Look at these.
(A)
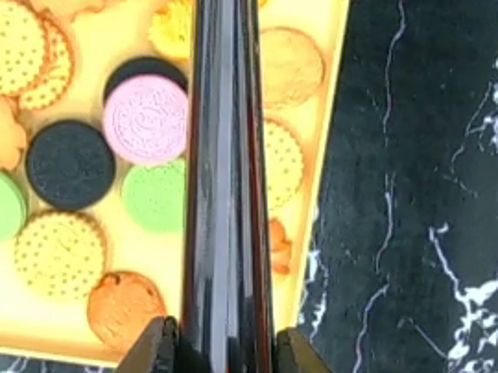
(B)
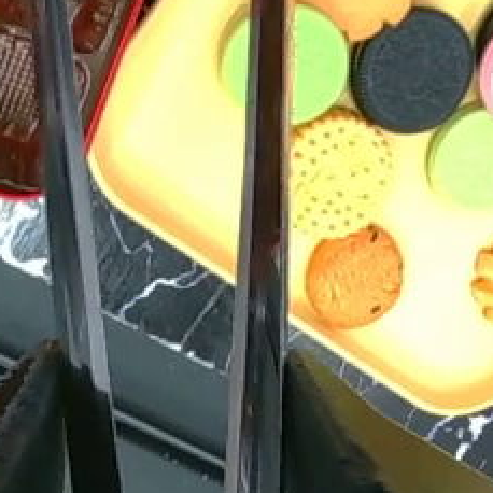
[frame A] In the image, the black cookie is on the left.
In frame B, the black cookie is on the right.
